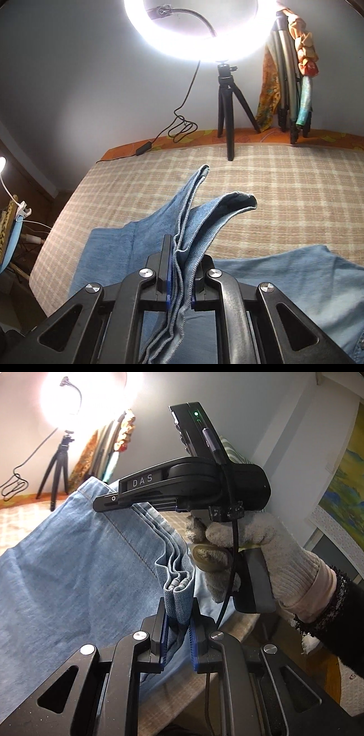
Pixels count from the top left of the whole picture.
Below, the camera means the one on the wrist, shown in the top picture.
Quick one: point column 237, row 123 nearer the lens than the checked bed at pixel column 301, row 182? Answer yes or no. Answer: no
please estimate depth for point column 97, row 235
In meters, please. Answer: 0.332 meters
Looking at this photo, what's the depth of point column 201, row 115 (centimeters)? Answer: 44.8 centimeters
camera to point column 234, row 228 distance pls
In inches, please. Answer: 10.0 inches
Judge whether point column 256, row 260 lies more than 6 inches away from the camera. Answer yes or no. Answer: yes
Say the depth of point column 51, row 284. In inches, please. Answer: 11.0 inches
